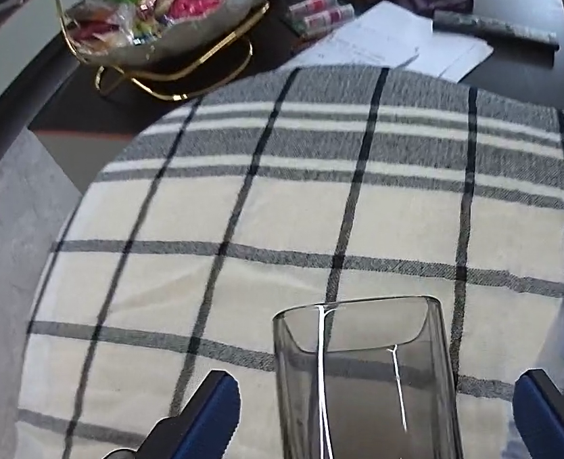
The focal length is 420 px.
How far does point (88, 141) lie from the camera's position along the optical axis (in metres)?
0.466

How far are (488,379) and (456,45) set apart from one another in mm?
389

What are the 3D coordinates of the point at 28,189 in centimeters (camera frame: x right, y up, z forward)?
(-77.1, 13.2, 107.9)

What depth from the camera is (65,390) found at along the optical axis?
0.193 meters

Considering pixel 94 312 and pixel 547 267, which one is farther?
pixel 94 312

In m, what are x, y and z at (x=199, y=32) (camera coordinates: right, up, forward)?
(-0.087, 0.188, 0.368)

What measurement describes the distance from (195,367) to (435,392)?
10.9 centimetres

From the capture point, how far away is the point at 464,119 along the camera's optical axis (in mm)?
232

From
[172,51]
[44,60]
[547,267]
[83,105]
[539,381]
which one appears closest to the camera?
[539,381]

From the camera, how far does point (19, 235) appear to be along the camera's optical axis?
98.7 centimetres

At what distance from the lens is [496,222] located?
0.193 m

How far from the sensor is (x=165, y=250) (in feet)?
0.734

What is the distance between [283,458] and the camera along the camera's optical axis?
0.508ft

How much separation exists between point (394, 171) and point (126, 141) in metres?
0.324

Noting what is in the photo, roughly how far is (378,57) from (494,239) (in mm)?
284

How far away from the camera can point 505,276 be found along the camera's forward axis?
0.579ft

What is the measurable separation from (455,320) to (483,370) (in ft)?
0.086

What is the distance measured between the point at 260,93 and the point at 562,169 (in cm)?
20.1

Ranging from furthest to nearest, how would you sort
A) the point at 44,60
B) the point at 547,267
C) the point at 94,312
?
1. the point at 44,60
2. the point at 94,312
3. the point at 547,267

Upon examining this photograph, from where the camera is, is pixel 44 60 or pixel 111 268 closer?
pixel 111 268

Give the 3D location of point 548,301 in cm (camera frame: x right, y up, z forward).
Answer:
(12.4, -3.3, 16.5)

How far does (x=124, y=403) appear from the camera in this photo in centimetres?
18.3

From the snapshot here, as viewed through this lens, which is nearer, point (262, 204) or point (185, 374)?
point (185, 374)
